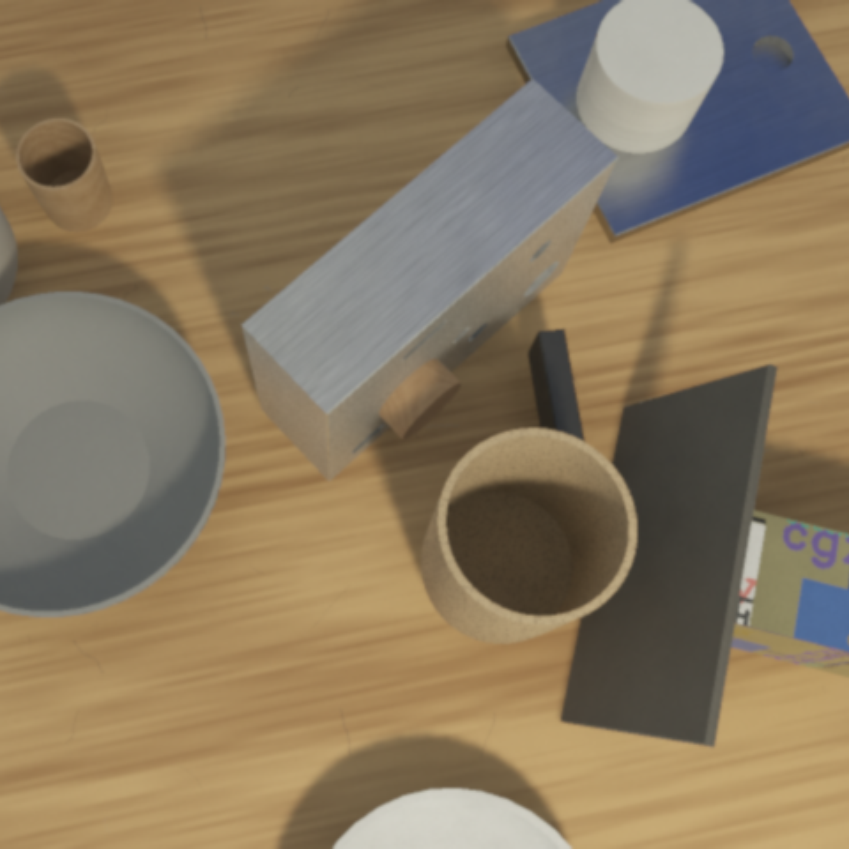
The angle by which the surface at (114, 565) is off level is 34°.
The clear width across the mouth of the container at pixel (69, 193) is 3.0 cm.
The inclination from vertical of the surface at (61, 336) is 46°.
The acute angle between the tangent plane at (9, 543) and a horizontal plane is 30°.
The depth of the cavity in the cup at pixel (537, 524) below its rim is 8.8 cm.
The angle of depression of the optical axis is 74°.
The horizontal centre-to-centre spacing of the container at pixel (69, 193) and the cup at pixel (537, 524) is 24.3 cm.
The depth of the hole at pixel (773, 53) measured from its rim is 0.6 cm.
